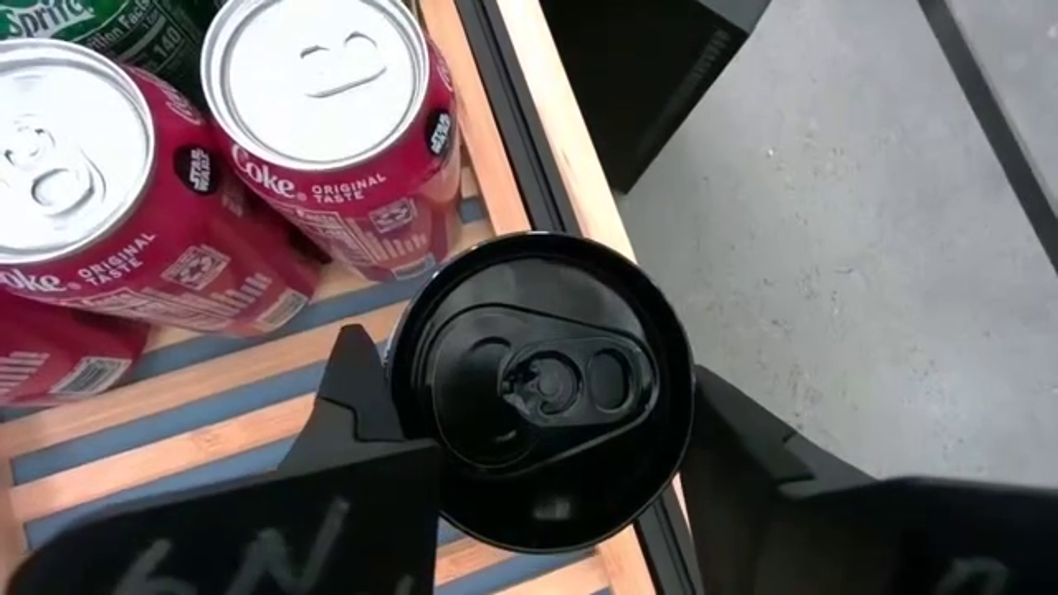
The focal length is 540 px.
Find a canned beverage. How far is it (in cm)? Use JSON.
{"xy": [324, 71], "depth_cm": 13.0}
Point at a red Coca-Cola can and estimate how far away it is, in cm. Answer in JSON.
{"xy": [71, 349], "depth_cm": 18.2}
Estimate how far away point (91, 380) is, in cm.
20.1
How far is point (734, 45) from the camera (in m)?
0.607
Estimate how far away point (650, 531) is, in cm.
22.2
